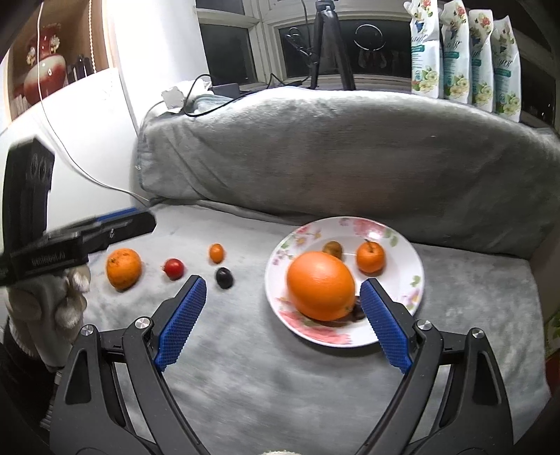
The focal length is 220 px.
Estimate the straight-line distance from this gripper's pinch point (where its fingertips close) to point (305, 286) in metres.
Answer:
0.066

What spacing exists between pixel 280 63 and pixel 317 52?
0.761 m

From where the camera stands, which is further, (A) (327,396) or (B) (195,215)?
(B) (195,215)

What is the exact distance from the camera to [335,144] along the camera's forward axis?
236 millimetres

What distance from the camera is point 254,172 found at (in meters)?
0.317

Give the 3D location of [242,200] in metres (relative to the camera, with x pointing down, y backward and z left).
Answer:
(-0.037, -0.382, 0.070)

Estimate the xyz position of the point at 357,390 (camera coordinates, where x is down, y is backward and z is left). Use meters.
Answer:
(0.156, -0.144, -0.070)

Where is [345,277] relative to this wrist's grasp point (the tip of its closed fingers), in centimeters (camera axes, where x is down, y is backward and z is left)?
(1.5, -5.7, -5.8)

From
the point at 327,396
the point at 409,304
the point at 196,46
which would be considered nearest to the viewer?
the point at 327,396

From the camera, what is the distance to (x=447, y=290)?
197 millimetres

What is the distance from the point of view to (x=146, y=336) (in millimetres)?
63

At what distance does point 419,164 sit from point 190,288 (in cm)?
25.4

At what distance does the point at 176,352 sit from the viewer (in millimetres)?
69

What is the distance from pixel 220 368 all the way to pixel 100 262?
380 millimetres

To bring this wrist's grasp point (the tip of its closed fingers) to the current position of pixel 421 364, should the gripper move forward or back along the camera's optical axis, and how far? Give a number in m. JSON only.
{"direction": "back", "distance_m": 0.081}

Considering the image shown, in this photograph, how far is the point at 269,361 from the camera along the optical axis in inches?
7.30

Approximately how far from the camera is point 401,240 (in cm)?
24.1

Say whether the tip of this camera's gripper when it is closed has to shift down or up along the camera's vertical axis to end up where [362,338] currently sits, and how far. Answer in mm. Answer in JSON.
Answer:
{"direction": "down", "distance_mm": 69}

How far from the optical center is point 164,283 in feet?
0.949

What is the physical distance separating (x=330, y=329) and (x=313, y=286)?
50 mm

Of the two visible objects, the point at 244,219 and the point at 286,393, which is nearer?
the point at 286,393

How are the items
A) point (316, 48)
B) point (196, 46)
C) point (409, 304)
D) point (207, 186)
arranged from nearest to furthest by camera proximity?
point (409, 304) → point (316, 48) → point (207, 186) → point (196, 46)

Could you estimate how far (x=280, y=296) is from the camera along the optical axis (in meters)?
0.223

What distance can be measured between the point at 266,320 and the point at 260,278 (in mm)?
63

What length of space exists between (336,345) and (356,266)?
0.117m

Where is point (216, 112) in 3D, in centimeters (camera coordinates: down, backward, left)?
(-17.1, -29.7, 10.1)

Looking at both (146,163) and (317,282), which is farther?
(146,163)
